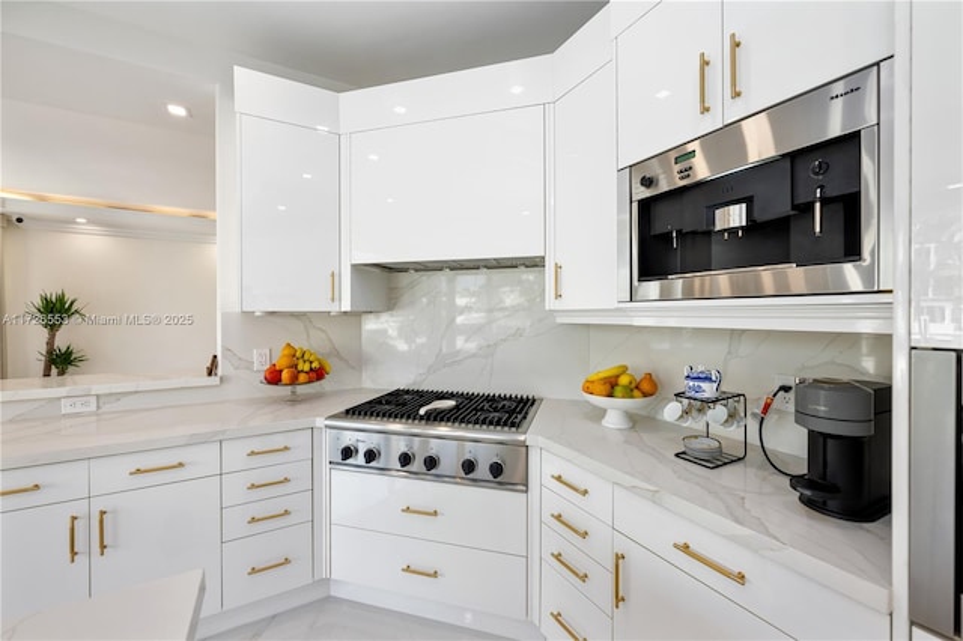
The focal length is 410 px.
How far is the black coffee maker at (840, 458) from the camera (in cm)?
87.6
